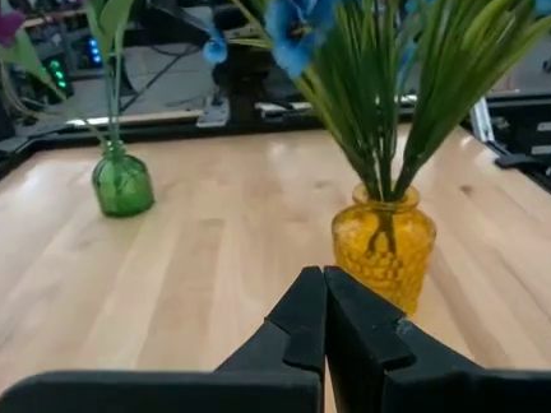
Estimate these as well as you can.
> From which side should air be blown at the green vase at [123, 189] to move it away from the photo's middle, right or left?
right
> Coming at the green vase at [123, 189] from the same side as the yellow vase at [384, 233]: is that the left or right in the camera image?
right
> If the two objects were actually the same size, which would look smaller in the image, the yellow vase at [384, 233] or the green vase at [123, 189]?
the green vase
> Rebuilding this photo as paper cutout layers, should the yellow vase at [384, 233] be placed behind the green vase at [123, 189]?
no
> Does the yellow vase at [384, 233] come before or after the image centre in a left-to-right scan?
after
